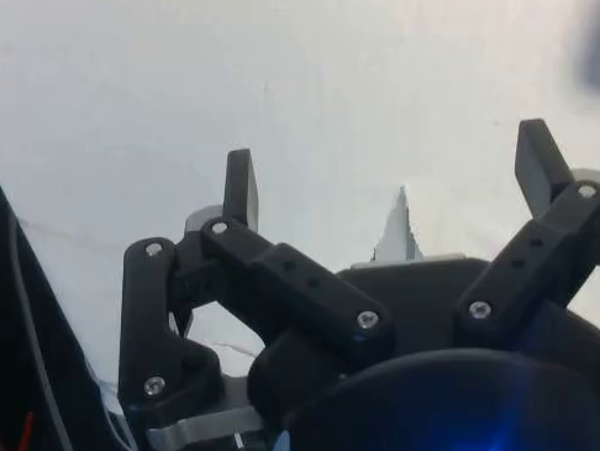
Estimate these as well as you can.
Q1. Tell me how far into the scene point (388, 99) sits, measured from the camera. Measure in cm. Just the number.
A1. 63.3

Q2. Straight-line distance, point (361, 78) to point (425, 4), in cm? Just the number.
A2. 7.8

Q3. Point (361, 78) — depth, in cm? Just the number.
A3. 62.0

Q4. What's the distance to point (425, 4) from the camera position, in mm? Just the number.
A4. 575

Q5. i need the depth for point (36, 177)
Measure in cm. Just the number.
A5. 69.7

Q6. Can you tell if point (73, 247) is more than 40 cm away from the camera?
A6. Yes.

